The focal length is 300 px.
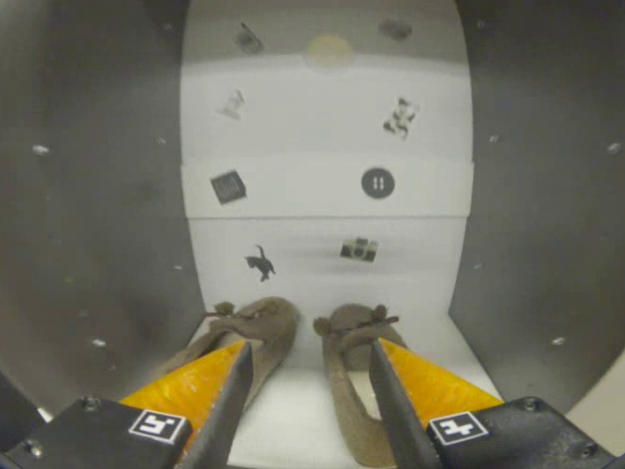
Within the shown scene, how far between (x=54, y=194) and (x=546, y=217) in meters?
0.347

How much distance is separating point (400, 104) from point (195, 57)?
24.2cm

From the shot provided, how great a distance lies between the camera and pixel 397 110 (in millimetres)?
284

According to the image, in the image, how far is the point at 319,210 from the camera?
31.9 cm

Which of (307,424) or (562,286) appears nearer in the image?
(562,286)

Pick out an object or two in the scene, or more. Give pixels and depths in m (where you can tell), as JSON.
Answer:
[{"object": "white bottom shelf", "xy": [301, 425], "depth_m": 0.209}, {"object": "open shoe cabinet", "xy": [572, 168]}]

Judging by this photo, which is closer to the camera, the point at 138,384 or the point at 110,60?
the point at 110,60

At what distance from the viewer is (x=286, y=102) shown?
11.28 inches

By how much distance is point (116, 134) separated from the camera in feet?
0.635

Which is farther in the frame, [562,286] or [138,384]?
[138,384]

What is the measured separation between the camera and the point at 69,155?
146 mm

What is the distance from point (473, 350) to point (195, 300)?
33.5 cm

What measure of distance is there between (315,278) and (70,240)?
257 millimetres

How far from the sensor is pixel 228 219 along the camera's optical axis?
326 millimetres

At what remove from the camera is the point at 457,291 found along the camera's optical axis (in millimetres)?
338

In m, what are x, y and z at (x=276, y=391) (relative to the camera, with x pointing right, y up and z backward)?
(-0.035, -0.180, -0.259)

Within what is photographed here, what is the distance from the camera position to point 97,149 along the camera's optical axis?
175 mm

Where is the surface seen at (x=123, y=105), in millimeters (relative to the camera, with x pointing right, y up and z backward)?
(-160, 125, -194)
